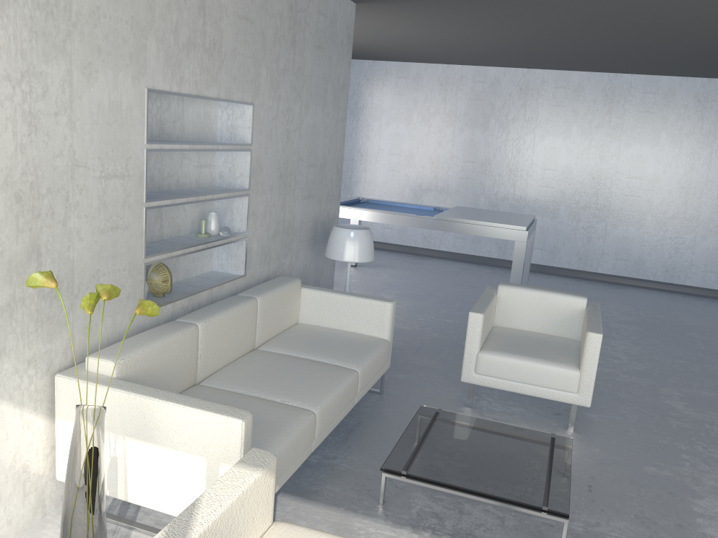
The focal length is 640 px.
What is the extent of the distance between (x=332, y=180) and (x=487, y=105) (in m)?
3.92

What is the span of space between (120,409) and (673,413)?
3.36 metres

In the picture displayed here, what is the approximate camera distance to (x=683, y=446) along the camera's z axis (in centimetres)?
360

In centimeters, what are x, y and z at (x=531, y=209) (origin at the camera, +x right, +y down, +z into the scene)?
(218, -76, 809)

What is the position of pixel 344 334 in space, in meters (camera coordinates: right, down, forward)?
(-0.08, 0.39, 3.83)

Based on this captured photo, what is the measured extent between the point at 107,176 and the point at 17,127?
466 millimetres

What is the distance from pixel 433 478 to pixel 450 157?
6.17 meters

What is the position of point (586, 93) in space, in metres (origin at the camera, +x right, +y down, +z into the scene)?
(2.73, -2.10, 7.64)

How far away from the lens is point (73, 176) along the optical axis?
238cm

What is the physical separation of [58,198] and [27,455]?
95 cm

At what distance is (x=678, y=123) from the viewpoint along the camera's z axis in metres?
7.38

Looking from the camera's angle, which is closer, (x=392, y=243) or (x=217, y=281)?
(x=217, y=281)

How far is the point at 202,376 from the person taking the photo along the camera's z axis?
3026mm

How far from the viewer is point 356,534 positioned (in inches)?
101

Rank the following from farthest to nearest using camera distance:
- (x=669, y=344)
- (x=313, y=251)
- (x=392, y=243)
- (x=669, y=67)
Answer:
(x=392, y=243) > (x=669, y=67) > (x=669, y=344) > (x=313, y=251)

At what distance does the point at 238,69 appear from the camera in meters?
3.35

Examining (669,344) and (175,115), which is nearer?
(175,115)

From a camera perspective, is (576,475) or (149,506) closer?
(149,506)

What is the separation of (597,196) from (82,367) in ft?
22.2

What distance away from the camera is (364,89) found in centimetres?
854

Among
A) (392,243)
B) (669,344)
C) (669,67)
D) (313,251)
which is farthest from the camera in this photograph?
(392,243)

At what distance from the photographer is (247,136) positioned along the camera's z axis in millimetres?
3600

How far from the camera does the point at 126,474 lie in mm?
2366
